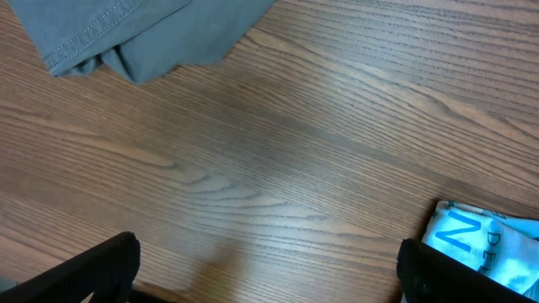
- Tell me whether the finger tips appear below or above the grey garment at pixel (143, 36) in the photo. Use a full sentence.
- The finger tips appear below the grey garment at pixel (143, 36) in the photo.
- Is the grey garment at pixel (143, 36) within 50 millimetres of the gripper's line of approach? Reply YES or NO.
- NO.
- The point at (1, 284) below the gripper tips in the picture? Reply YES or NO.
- YES.
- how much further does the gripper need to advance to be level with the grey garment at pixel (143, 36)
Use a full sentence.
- Only counting the approach direction, the grey garment at pixel (143, 36) is forward of the fingertip plane by 15.4 centimetres.
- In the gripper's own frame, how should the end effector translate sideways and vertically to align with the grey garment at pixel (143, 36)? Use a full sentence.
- To center the grey garment at pixel (143, 36) on the tool axis, the gripper moves 9.6 centimetres to the left and 6.0 centimetres up.
